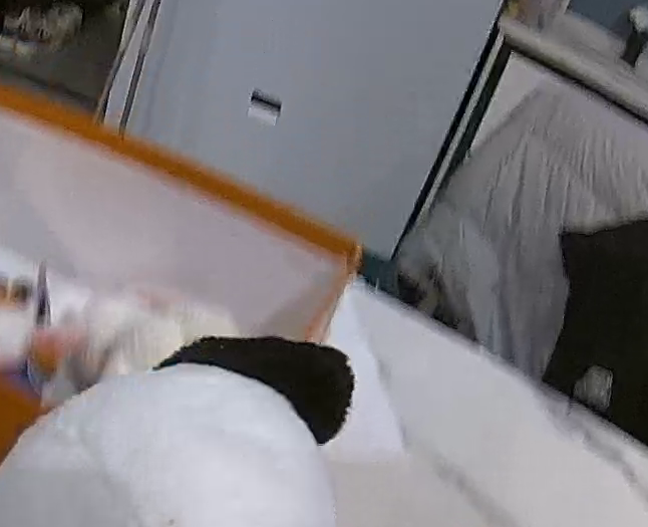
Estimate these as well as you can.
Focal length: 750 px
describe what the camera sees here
A tilted, blurry view of a white and black plush object in front of an open box with an orange rim on a white marbled surface, with a plain grey panel and grey draped material behind.
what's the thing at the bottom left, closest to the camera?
It looks like a white plush toy with a black ear-like part.
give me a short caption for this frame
Plush toy beside an orange-rimmed box
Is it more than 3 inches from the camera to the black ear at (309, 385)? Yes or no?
yes
